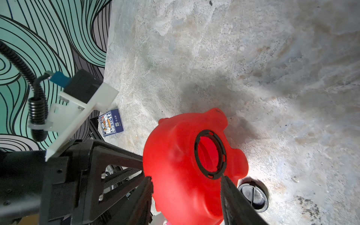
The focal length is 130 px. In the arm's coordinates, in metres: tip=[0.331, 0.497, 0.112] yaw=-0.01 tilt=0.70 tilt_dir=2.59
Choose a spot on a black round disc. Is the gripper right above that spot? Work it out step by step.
Black round disc: pixel (253, 197)
Spot straight below the gripper: (184, 183)
Error right in the picture: about 0.038 m
Error up in the picture: about -0.061 m
Picture right, in the arm's axes = (cos(yaw), sin(yaw)) = (cos(-0.01), sin(-0.01)) = (1.000, -0.010)
Picture up, in the arm's axes = (-sin(yaw), cos(yaw)) = (0.010, 1.000)
Move = error right * picture right + error up * picture up = 0.038 * (1.000, -0.010) + (-0.061) * (0.010, 1.000) = (0.037, -0.061) m
Target = tip + move = (0.331, 0.497) + (0.037, -0.061) = (0.368, 0.436) m
Distance to move = sqrt(0.037^2 + (-0.061)^2) = 0.071 m
Lined up (within 0.02 m)? 0.071 >= 0.02, so no
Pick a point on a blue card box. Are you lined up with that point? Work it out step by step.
Blue card box: pixel (110, 122)
Spot straight below the gripper: (184, 183)
Error right in the picture: about -0.309 m
Error up in the picture: about -0.012 m (as if seen from straight overhead; perspective puts the point's pixel above the landing spot)
Picture right, in the arm's axes = (cos(yaw), sin(yaw)) = (cos(-0.01), sin(-0.01)) = (1.000, -0.010)
Picture up, in the arm's axes = (-sin(yaw), cos(yaw)) = (0.010, 1.000)
Move = error right * picture right + error up * picture up = -0.309 * (1.000, -0.010) + (-0.012) * (0.010, 1.000) = (-0.309, -0.009) m
Target = tip + move = (0.331, 0.497) + (-0.309, -0.009) = (0.022, 0.488) m
Distance to move = sqrt((-0.309)^2 + (-0.009)^2) = 0.309 m
Lined up (within 0.02 m)? 0.309 >= 0.02, so no
